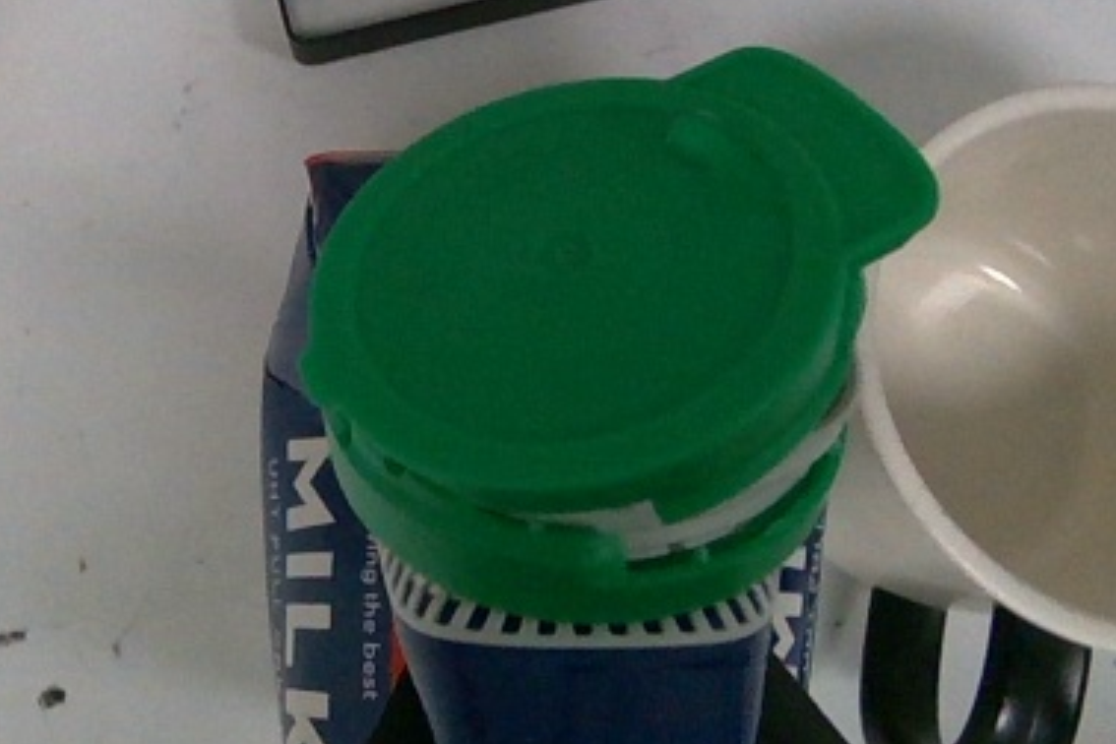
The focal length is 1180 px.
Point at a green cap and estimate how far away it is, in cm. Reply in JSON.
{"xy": [591, 299], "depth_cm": 6.3}
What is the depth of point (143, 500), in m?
0.27
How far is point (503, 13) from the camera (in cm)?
30.1
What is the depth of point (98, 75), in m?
0.30
